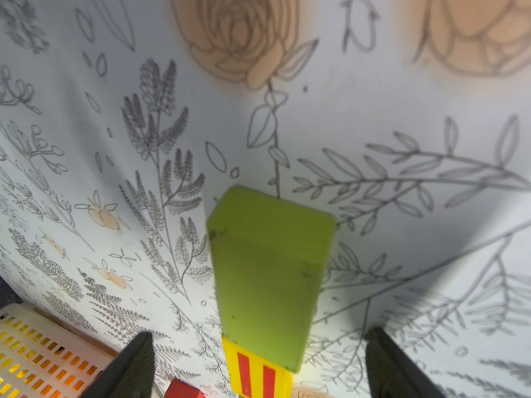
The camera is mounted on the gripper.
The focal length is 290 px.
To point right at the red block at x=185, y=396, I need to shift 6.2 cm left and 17.2 cm down.
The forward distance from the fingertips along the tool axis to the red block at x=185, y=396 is 8.0 cm.
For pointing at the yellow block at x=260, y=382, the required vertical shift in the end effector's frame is down.
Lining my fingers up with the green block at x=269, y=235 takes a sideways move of 0.2 cm right.
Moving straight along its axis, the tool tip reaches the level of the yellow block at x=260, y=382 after 1.0 cm.
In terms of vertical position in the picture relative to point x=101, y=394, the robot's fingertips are further up.
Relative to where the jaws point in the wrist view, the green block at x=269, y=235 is 4.5 cm up.
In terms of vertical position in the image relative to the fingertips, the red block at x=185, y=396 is further down.
